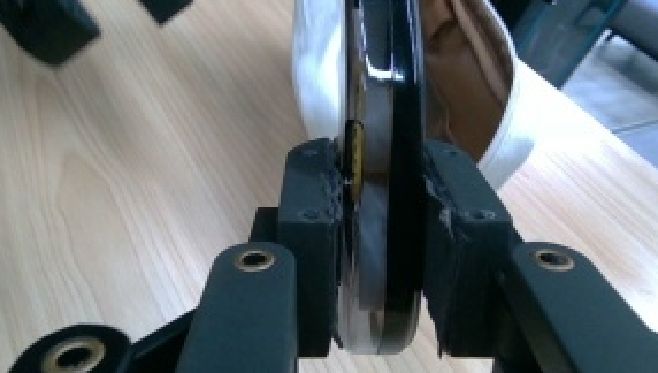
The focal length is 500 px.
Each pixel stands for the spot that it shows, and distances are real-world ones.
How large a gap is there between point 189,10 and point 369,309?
33.1 centimetres

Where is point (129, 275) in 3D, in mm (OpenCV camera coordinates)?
(-78, 35, 200)

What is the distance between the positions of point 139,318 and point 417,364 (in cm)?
11.5

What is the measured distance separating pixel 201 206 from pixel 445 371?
0.132 meters

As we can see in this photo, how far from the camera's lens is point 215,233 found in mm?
229

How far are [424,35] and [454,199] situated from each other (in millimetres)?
230

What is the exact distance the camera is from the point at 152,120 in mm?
267

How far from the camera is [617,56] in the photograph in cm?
315.6

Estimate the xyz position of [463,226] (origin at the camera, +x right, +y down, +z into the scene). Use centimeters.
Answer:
(2.0, 0.6, 7.5)

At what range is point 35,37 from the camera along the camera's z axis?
0.153 m

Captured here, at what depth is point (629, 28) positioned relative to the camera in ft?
7.845

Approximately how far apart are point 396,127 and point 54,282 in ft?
0.514

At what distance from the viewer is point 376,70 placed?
0.088 meters

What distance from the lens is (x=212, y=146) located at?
269 millimetres

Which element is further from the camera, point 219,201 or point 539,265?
point 219,201

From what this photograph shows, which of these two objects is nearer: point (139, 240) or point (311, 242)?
point (311, 242)

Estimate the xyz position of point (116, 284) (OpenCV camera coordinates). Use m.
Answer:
(-0.081, 0.037, 0.195)

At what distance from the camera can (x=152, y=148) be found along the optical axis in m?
0.252

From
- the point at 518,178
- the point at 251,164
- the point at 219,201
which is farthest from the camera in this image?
the point at 518,178

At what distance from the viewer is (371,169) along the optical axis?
0.089 metres

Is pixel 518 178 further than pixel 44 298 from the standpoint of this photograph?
Yes

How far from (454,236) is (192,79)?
0.261 meters

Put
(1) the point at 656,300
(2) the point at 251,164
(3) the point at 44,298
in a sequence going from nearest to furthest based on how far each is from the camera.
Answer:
(3) the point at 44,298 → (2) the point at 251,164 → (1) the point at 656,300
